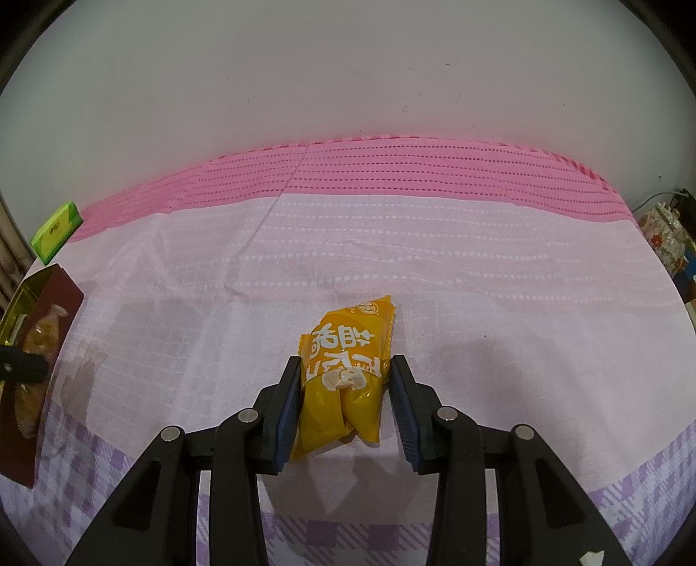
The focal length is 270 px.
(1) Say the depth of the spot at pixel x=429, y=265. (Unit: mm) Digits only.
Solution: 169
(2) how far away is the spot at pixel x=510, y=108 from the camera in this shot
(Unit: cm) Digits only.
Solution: 24.6
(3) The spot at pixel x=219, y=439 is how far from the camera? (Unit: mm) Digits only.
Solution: 61
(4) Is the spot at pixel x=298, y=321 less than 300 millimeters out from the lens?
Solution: yes
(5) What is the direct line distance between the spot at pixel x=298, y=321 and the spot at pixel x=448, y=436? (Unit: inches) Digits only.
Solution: 4.1
